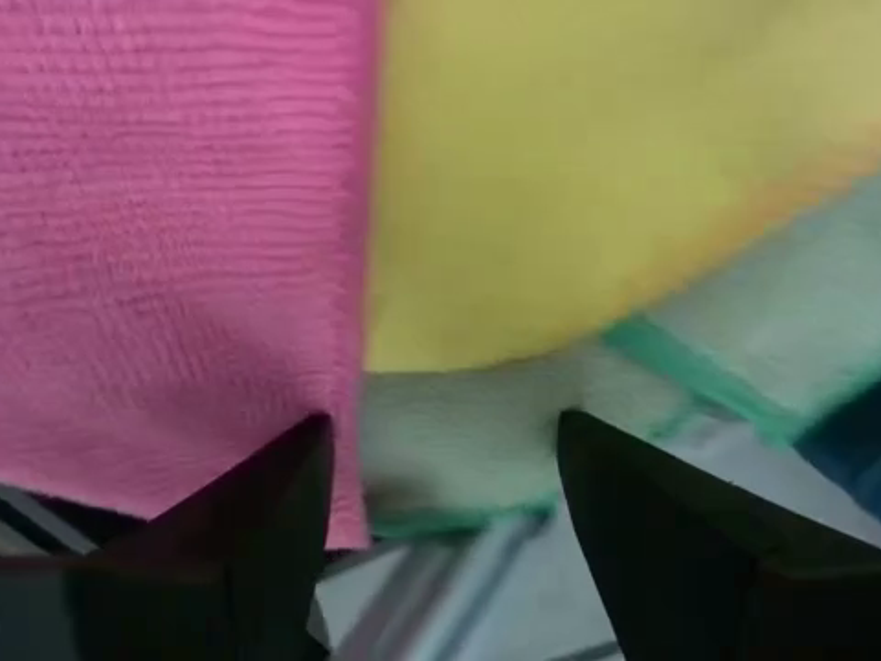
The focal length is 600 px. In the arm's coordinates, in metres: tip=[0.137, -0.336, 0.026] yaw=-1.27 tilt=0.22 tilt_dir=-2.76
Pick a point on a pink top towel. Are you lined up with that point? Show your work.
Pink top towel: at (72, 241)
Going straight down, the gripper lands at: (441, 433)
Gap right in the picture ≈ -0.055 m
Gap up in the picture ≈ 0.041 m
Picture right, in the arm's axes = (cos(yaw), sin(yaw)) = (cos(-1.27), sin(-1.27)) = (0.296, -0.955)
Picture up, in the arm's axes = (-sin(yaw), cos(yaw)) = (0.955, 0.296)
Move = gap right * picture right + gap up * picture up = -0.055 * (0.296, -0.955) + 0.041 * (0.955, 0.296) = (0.023, 0.065) m
New position = tip + move = (0.137, -0.336) + (0.023, 0.065) = (0.160, -0.271) m
Length of the move = sqrt(0.023^2 + 0.065^2) = 0.069 m
Lined up (within 0.02 m)? 0.069 >= 0.02, so no
